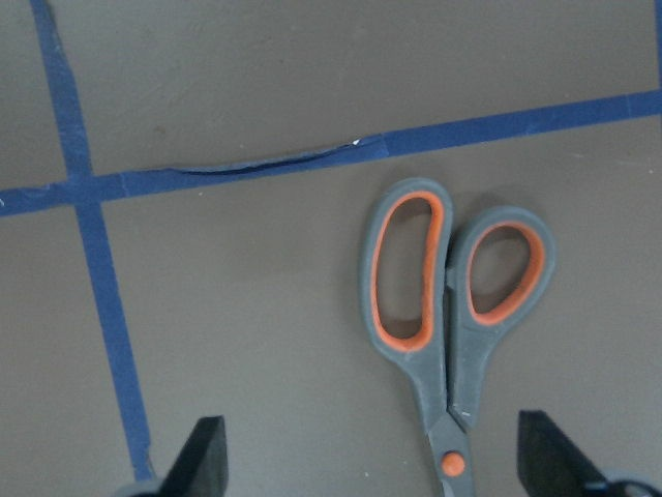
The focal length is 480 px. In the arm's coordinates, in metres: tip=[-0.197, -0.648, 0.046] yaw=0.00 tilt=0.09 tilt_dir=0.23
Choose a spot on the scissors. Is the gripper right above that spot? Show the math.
Scissors: pixel (447, 390)
Going straight down, the gripper lands at: (353, 378)
Error right in the picture ≈ 0.040 m
Error up in the picture ≈ -0.005 m
Picture right, in the arm's axes = (cos(yaw), sin(yaw)) = (cos(0.00), sin(0.00)) = (1.000, 0.000)
Picture up, in the arm's axes = (-sin(yaw), cos(yaw)) = (0.000, 1.000)
Move = error right × picture right + error up × picture up = 0.040 × (1.000, 0.000) + (-0.005) × (0.000, 1.000) = (0.040, -0.005) m
Target = tip + move = (-0.197, -0.648) + (0.040, -0.005) = (-0.157, -0.653) m
Length of the move = √(0.040² + (-0.005)²) = 0.040 m
Lined up (within 0.02 m)? 0.040 ≥ 0.02, so no
